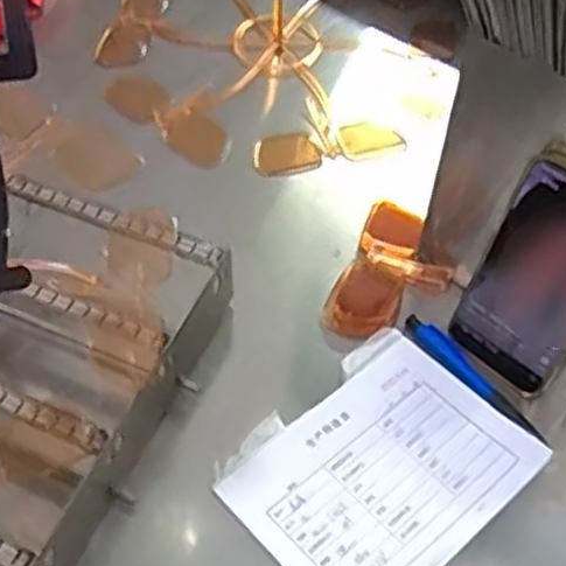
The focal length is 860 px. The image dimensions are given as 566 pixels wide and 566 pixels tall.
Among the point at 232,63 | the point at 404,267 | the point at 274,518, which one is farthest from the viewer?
the point at 232,63

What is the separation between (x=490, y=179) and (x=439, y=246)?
0.06 m

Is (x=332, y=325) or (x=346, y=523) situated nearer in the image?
(x=346, y=523)

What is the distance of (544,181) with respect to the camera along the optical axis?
51.1 cm

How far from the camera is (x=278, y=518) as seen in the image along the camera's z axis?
20.25 inches

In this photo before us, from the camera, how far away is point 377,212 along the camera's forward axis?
686mm

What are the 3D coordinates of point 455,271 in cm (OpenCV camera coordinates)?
(12.7, -0.8, 64.1)

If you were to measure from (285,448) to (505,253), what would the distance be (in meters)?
0.18

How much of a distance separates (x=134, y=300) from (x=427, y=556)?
23.4 centimetres

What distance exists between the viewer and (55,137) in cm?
58.6

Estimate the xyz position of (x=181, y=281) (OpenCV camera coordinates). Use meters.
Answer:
(-0.064, -0.001, 0.539)

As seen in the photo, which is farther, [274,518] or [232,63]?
[232,63]

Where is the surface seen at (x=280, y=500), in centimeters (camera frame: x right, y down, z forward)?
(-0.1, 13.3, 52.2)

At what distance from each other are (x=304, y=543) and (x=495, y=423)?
0.15m

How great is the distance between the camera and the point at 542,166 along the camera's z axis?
0.52 meters

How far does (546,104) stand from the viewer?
580mm

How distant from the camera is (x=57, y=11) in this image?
0.90 meters

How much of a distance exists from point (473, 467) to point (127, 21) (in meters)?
0.53

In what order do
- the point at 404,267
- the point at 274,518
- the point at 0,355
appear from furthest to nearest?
the point at 404,267 → the point at 0,355 → the point at 274,518

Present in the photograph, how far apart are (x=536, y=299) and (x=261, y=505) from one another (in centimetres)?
21.3

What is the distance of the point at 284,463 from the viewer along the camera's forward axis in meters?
0.54

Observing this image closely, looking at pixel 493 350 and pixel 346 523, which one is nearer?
pixel 346 523

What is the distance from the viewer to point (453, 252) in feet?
2.11
